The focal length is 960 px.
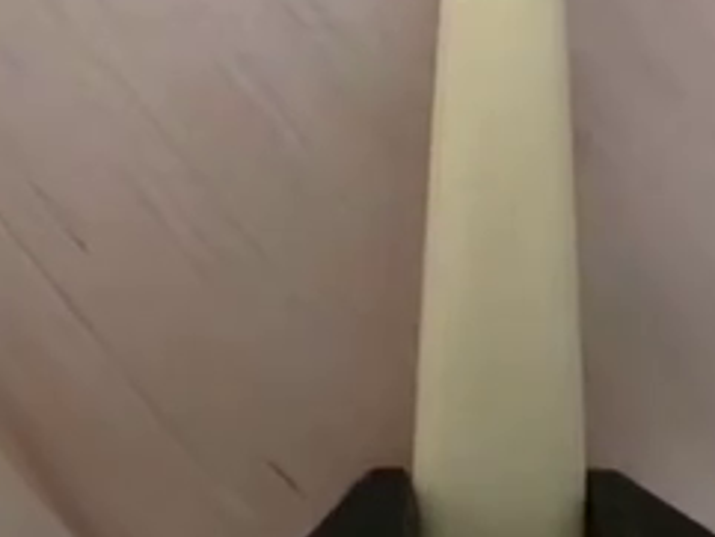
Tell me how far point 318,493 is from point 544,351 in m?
0.03

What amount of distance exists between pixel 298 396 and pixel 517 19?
0.05 m

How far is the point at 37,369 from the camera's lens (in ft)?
0.36

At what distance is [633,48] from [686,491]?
5.1 centimetres

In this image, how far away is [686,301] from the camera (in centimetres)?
10.8

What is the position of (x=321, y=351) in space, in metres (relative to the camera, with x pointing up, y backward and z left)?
(-0.010, -0.110, 0.004)

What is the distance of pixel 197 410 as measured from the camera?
111mm

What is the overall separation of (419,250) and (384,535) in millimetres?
36

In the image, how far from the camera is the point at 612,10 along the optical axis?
0.346ft

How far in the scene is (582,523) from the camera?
0.311ft

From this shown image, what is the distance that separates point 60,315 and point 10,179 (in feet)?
0.05

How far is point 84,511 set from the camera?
112 millimetres

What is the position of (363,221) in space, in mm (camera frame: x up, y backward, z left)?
(5, -108, -1)

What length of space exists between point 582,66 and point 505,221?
0.02 metres

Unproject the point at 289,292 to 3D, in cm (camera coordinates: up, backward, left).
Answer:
(-0.3, -10.9, 0.8)

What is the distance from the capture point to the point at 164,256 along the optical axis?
0.11 meters

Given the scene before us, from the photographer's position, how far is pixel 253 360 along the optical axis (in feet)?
0.36

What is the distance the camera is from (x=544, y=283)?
0.315ft
